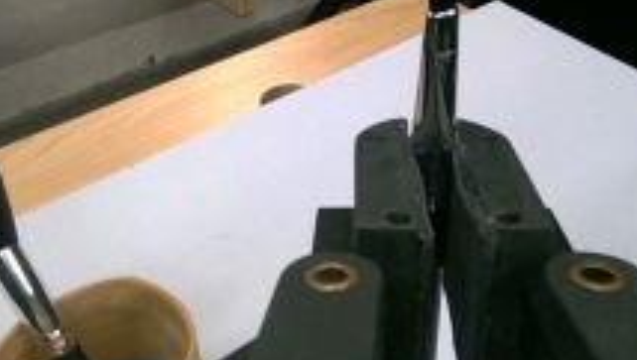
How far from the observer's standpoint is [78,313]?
0.891 ft

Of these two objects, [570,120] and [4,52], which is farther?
[4,52]

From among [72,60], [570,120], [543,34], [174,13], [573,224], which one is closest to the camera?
[573,224]

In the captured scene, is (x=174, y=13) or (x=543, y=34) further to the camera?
(x=174, y=13)

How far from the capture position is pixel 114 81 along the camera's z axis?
61.80 inches

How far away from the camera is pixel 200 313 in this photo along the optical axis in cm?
35.5

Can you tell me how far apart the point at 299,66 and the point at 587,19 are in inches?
36.05

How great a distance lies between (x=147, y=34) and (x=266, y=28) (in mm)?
316

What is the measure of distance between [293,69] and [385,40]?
3.99 inches

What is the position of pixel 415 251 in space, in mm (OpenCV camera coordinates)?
(12, 9, 80)

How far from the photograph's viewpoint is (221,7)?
184.0 centimetres

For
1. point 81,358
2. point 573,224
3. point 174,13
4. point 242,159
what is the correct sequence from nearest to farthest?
point 81,358, point 573,224, point 242,159, point 174,13

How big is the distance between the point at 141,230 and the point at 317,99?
17.3 cm

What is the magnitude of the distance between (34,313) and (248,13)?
5.442ft

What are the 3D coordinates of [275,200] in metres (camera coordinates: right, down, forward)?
(-0.027, 0.013, 0.418)

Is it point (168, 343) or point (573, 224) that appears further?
point (573, 224)

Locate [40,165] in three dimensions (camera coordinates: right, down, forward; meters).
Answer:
(-0.195, -0.011, 0.467)

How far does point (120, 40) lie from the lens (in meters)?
1.701

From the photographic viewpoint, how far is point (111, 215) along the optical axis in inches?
15.90

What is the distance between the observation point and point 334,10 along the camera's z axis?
157.2 cm

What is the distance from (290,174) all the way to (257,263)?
79 millimetres

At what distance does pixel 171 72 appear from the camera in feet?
5.243

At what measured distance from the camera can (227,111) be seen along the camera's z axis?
516 mm
